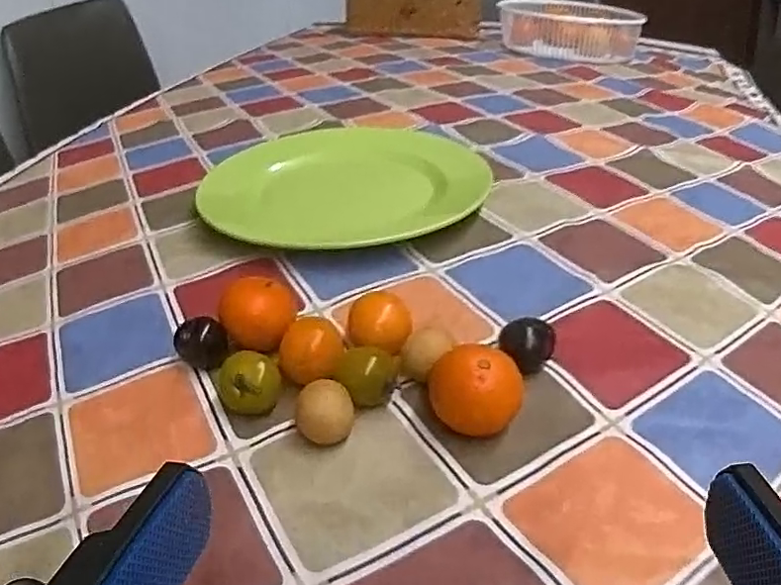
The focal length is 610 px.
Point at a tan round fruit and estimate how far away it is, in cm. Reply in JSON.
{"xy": [326, 415], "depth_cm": 24.3}
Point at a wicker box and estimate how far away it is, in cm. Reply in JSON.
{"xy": [375, 8], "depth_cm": 106.1}
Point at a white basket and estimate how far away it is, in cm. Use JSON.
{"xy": [535, 26], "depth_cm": 92.0}
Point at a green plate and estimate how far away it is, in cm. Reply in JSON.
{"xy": [337, 187], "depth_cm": 46.4}
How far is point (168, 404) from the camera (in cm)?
26.5
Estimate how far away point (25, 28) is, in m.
0.903
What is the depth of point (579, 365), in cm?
30.1
